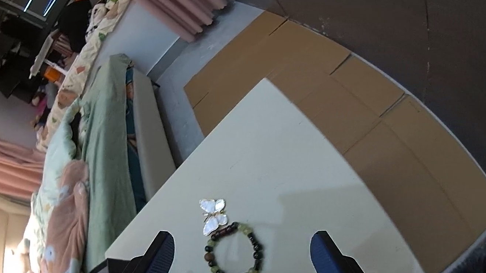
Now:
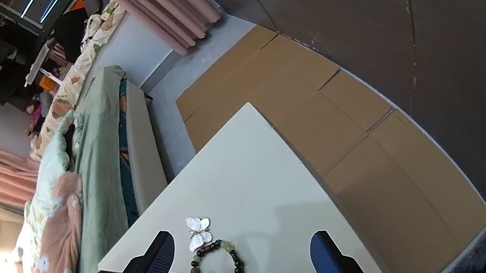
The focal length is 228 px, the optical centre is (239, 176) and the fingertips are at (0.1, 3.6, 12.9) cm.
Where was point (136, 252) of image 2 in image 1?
[139, 247]
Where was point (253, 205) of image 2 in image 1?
[272, 185]
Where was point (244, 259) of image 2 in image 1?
[263, 243]
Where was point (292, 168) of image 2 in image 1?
[314, 145]
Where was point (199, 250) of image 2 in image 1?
[214, 233]
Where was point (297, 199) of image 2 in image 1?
[319, 179]
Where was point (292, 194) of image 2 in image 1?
[313, 172]
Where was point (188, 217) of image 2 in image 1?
[201, 198]
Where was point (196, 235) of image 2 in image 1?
[211, 217]
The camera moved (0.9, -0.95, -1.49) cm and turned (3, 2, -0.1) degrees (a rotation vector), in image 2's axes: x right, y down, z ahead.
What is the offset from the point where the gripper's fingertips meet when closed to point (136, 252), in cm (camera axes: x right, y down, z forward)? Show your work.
In image 1: (139, 247)
Lens distortion: too large to triangulate
Depth ≈ 31.6 cm
Right of the camera ≈ -16.1 cm
Down from the camera ≈ 11.9 cm
Offset = (right, down, depth) - fingertips = (-16.1, 11.9, 31.6) - (0.1, 3.6, 12.9) = (-16.2, 8.3, 18.7) cm
Would the fingertips close on that exact spot? no
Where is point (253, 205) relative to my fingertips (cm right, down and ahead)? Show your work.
In image 1: (272, 185)
Lens distortion: small
Without the rotation = (272, 185) rotated by (-3, -2, 0.1) degrees = (264, 197)
Disparity in x = 264 - 253 = 11 px
Pixels from centre = 264 - 239 = 25 px
Depth = (focal length · move right - pixels from centre · move ahead) / disparity = (228 · 0.9 - 25 · (-1.49)) / 11 = (205.2 - (-37.25)) / 11 = 242.45 / 11 = 22.0 cm
Right of the camera = (x - centre x) · depth / focal length = (253 - 239) · 22.0 / 228 = 1.4 cm
Down from the camera = (y - centre y) · depth / focal length = (205 - 176) · 22.0 / 228 = 2.8 cm
Offset = (right, down, depth) - fingertips = (1.4, 2.8, 22.0) - (0.1, 3.6, 12.9) = (1.3, -0.8, 9.1) cm
Would the fingertips close on that exact spot? no
